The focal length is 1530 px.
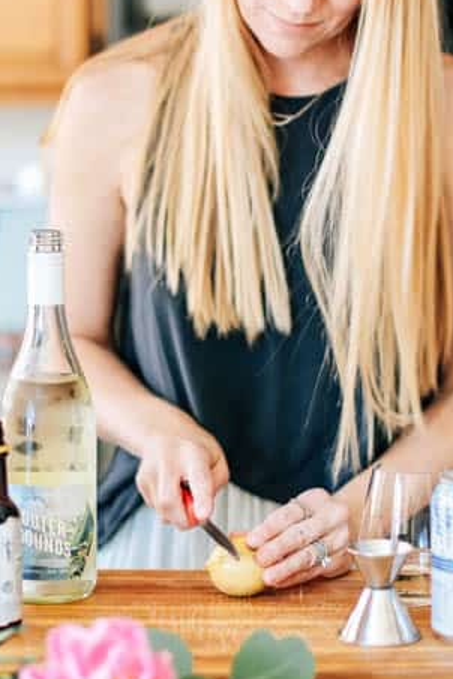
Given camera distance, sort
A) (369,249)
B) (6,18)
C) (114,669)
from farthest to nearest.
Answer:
(6,18) → (369,249) → (114,669)

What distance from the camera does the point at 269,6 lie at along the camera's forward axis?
59.1 inches

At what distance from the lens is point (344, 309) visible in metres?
1.61

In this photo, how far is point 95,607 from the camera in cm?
129

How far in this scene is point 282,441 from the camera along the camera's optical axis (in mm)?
1666

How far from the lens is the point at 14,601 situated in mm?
1209

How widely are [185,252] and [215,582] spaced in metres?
0.41

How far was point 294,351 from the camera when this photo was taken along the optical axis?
1653 millimetres

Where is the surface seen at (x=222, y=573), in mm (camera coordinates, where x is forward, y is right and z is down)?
(1317, -3, 197)

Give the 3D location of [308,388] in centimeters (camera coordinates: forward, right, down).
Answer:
(166, 9, 5)

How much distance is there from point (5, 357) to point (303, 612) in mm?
1865

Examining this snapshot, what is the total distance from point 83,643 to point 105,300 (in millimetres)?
774

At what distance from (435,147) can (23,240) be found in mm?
1652

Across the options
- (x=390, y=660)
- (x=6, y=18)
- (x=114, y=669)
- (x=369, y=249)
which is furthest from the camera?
(x=6, y=18)

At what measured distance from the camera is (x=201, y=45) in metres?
1.60

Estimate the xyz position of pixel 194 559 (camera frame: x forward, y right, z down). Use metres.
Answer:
(1.58, -0.03, 0.22)

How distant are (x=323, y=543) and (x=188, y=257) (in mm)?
395

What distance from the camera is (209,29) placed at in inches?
62.3

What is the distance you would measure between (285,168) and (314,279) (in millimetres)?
131

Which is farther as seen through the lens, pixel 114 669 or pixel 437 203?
pixel 437 203

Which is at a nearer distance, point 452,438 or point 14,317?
point 452,438

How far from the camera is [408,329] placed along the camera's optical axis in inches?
62.6

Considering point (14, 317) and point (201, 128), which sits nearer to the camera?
point (201, 128)
